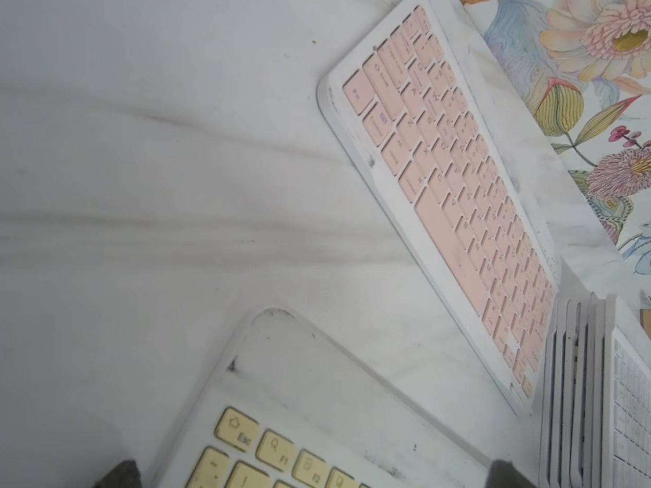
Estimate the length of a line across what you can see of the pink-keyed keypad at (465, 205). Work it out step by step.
Physical size ≈ 23.3 cm
Edges: (380, 43), (542, 350)
Size in the image = √((542 − 380)² + (350 − 43)²) = 347 px
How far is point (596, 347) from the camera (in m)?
0.262
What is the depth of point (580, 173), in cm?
42.8
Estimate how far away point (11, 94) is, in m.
0.088
